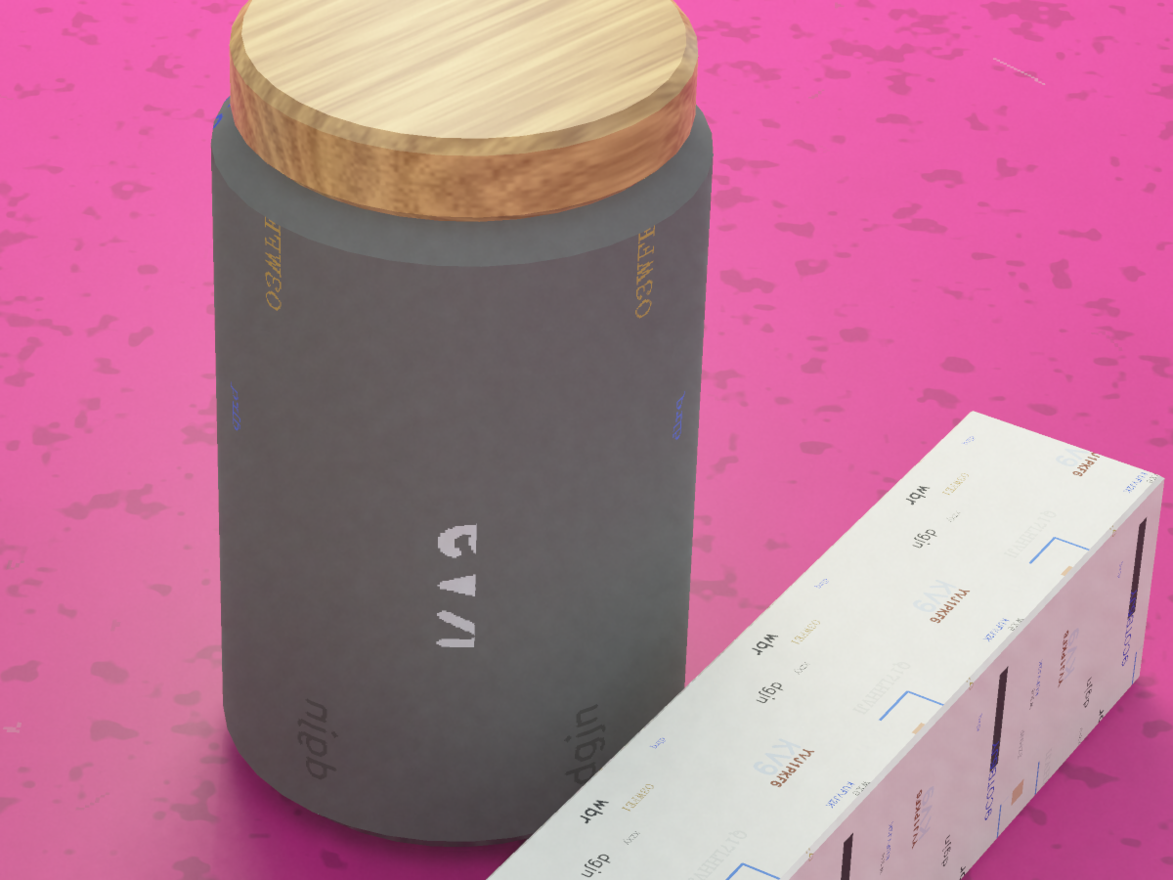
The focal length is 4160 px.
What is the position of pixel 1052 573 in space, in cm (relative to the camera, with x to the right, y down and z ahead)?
(8.1, 2.3, 72.0)

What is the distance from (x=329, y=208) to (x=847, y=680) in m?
0.12

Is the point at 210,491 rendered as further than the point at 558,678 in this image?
Yes

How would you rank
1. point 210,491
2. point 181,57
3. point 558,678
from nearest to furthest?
point 558,678
point 210,491
point 181,57

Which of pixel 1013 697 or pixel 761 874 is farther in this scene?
pixel 1013 697

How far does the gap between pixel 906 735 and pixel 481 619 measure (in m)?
0.07

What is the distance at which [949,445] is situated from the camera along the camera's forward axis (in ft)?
2.47

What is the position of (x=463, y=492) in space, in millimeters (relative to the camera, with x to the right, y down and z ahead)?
(-20, 9, 677)

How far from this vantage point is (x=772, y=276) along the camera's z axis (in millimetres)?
891

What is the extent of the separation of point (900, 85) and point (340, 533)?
1.037 feet

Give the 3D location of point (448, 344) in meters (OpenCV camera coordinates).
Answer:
(-0.022, -0.015, 0.661)

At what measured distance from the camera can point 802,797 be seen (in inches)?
26.18

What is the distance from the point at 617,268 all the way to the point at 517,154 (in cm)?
2.8

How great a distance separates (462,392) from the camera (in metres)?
0.67

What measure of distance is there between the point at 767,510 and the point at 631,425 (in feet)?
0.44

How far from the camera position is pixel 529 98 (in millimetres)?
658

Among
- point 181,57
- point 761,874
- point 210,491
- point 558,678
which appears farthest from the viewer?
point 181,57

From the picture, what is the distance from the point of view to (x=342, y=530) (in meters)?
0.69

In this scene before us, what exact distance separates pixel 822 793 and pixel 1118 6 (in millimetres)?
383

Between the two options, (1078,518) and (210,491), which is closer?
(1078,518)

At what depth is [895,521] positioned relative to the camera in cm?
73.2

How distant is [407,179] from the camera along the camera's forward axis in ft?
2.13

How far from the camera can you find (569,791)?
28.24 inches
